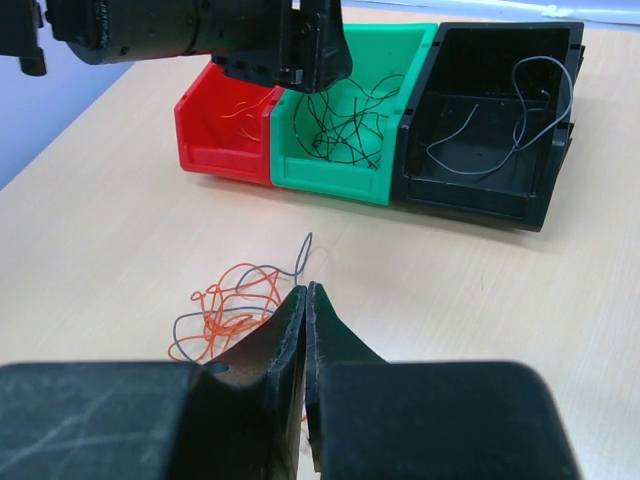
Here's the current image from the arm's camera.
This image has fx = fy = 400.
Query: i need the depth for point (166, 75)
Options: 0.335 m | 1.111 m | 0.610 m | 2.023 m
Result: 0.610 m
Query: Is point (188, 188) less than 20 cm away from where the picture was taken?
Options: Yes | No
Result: No
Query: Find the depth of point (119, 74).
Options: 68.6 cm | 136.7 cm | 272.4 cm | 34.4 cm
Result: 68.6 cm
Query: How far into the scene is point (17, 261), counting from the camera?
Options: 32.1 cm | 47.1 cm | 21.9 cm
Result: 47.1 cm
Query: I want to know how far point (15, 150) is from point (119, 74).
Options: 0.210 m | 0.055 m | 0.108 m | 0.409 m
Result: 0.210 m
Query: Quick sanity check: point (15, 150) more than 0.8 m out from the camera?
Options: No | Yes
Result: No
